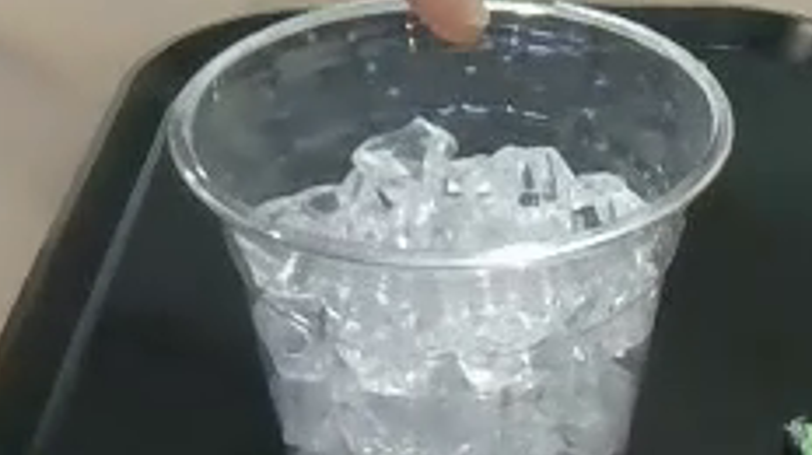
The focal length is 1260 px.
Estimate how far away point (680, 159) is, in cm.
21.4
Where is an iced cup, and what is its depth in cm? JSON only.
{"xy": [449, 299], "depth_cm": 18.5}
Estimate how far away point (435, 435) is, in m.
0.20
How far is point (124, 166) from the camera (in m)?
0.38
